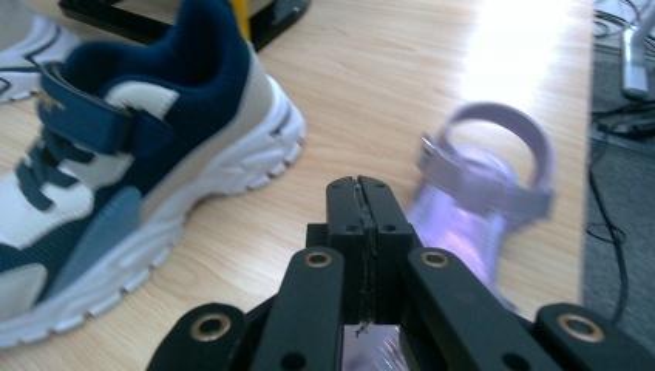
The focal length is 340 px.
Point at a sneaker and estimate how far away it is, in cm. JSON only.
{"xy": [173, 127], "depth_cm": 16.2}
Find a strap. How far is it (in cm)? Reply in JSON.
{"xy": [110, 129], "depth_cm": 14.0}
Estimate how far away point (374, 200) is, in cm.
9.5
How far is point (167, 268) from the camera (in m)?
0.19
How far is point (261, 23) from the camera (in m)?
0.34
